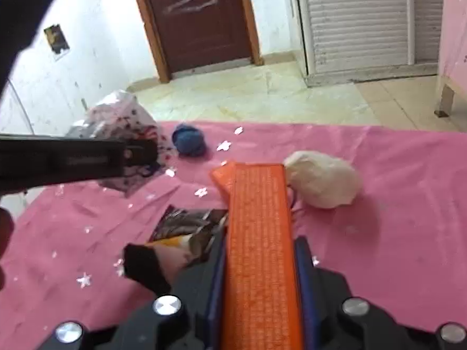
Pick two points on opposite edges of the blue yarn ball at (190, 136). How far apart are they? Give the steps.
Actual size: about 3.4 cm
Edges: (189, 158), (191, 124)
Size in pixels = sqrt((191 - 189)^2 + (158 - 124)^2) = 34 px
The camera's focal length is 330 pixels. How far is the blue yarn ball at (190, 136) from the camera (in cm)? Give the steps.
Distance = focal length * actual size / size in pixels = 330 * 3.4 / 34 = 33.0 cm
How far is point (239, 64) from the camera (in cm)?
266.7
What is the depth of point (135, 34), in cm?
244.7
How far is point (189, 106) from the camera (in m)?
2.212
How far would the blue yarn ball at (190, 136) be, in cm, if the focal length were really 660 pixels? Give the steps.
Distance = focal length * actual size / size in pixels = 660 * 3.4 / 34 = 66.0 cm
